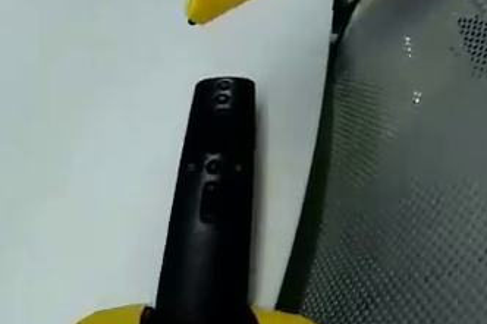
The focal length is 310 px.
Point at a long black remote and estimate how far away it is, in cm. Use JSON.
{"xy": [203, 299], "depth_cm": 10.6}
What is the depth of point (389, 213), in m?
0.126
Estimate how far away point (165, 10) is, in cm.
26.6
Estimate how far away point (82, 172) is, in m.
0.168
